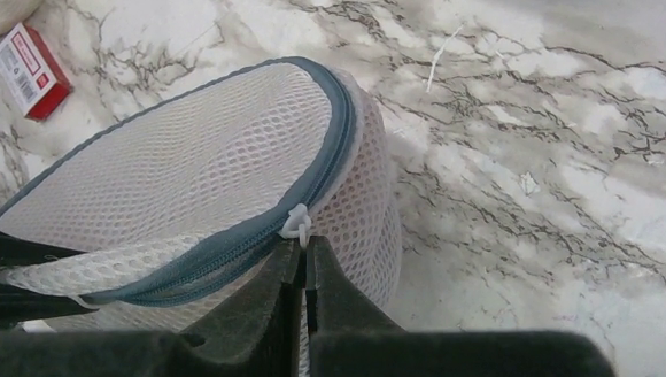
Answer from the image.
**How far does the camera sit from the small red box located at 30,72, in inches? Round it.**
14 inches

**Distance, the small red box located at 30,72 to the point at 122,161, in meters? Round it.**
0.22 meters

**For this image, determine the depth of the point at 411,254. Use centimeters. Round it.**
26 centimeters

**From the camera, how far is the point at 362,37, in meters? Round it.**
0.29 meters

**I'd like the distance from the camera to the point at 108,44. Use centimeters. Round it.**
36 centimeters

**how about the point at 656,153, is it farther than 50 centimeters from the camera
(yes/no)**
no

